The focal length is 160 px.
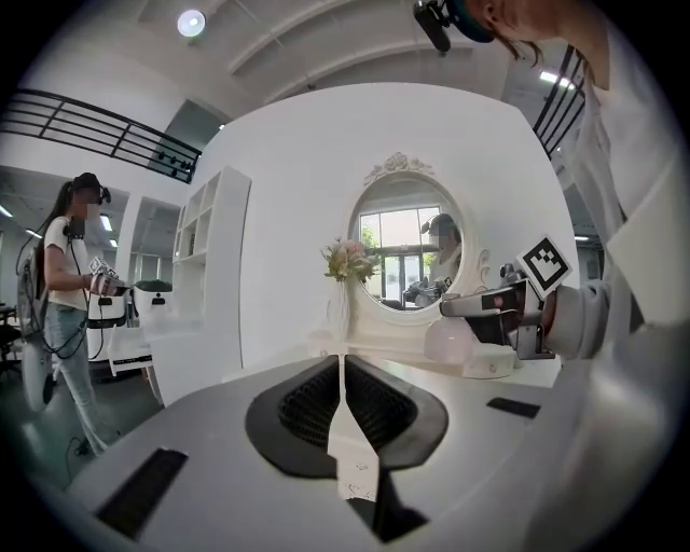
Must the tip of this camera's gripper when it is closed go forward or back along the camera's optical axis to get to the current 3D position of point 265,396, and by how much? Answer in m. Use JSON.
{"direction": "back", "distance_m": 0.058}

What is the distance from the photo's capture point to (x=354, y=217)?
2.294 feet

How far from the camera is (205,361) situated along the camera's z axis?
0.79 metres

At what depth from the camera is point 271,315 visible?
90.8 cm

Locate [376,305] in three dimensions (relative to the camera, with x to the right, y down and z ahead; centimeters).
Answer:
(13.7, 11.3, 62.7)

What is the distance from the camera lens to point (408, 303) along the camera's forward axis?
63.1 cm

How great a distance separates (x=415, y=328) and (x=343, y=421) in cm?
41.5

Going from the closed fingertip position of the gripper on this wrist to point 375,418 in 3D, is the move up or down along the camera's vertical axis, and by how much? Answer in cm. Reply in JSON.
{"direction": "down", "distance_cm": 2.1}

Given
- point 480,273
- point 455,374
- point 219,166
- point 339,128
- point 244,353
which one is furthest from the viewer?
point 219,166

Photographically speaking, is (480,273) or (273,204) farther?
(273,204)

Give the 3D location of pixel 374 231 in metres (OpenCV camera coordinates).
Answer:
(0.148, -0.207, 0.713)

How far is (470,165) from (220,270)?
1.47m

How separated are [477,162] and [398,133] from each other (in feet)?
1.34

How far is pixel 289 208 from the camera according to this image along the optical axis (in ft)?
2.95

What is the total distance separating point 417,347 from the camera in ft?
1.73

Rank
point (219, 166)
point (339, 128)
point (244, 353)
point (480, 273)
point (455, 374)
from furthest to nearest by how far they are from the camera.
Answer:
point (219, 166)
point (244, 353)
point (339, 128)
point (480, 273)
point (455, 374)

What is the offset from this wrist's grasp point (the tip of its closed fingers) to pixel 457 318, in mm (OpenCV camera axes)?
(170, 11, 107)

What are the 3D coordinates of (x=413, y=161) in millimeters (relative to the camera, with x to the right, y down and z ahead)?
(300, -486, 568)

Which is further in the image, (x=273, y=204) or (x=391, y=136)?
(x=273, y=204)

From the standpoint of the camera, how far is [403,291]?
2.129 ft

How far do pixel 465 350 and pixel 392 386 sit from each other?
0.737 ft

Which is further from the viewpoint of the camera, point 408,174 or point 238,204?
point 238,204

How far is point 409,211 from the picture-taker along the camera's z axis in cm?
64.7

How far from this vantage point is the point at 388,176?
631mm

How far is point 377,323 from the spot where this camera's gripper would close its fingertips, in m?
0.56

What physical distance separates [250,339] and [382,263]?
978mm

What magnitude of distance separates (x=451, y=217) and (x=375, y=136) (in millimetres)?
588
